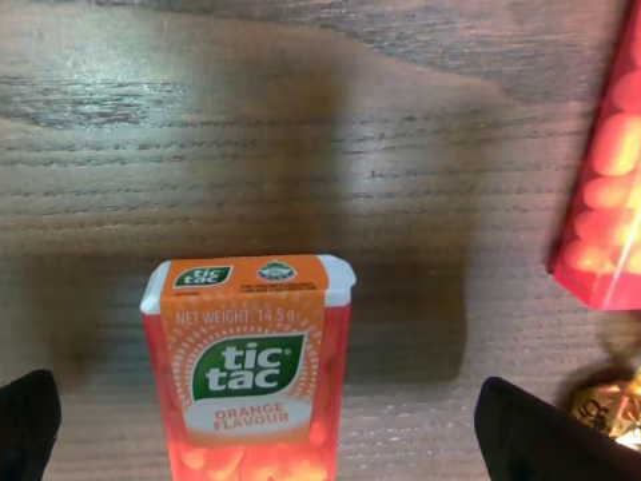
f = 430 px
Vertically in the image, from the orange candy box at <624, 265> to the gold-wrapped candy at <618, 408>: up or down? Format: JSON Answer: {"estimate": "down"}
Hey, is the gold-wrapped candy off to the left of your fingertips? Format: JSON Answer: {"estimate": false}
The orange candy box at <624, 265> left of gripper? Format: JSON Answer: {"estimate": false}
